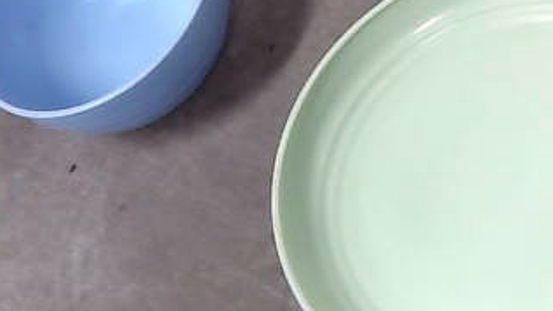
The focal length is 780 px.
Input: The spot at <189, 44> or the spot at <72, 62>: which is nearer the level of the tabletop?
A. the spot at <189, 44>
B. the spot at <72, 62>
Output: B
